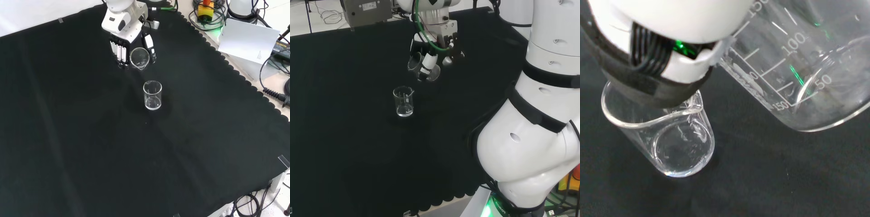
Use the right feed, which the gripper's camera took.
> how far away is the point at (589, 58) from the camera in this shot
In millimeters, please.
Around 377 millimeters.
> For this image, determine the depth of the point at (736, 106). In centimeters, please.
Around 30.2 centimeters.
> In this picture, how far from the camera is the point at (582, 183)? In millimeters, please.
Around 272 millimeters.
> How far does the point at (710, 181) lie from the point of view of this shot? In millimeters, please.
Around 257 millimeters.
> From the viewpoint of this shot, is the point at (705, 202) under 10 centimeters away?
Nope.
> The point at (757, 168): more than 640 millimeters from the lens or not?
Nope.
